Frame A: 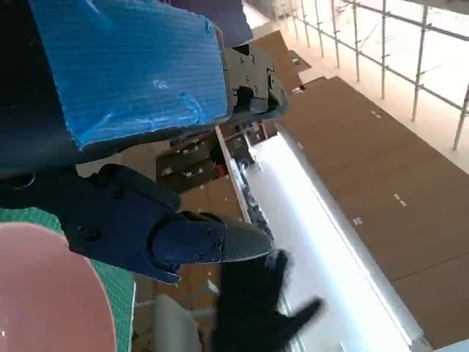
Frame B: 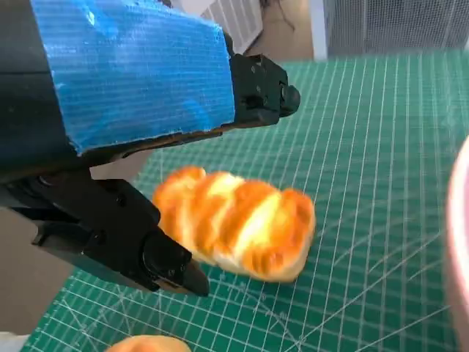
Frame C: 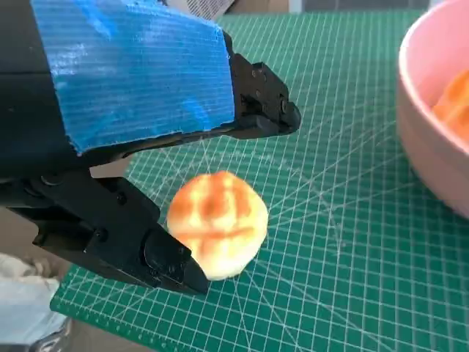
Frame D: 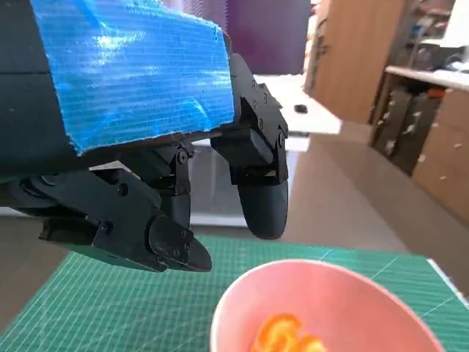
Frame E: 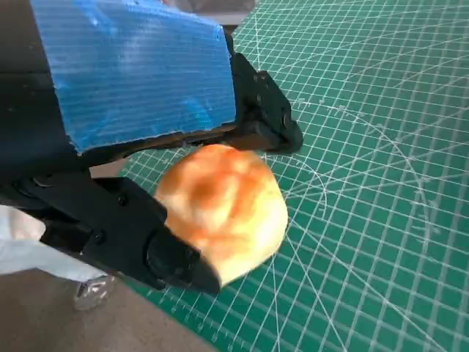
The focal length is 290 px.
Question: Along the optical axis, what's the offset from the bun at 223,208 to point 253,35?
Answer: Roughly 0.15 meters

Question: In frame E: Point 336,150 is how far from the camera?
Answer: Roughly 0.19 meters

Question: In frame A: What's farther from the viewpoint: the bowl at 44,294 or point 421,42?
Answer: Point 421,42

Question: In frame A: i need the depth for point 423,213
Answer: Roughly 1.93 meters

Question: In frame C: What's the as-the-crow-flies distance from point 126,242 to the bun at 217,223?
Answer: Roughly 0.11 meters

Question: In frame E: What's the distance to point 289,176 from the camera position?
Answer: Roughly 0.19 meters

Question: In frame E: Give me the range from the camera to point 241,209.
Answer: Roughly 0.14 meters

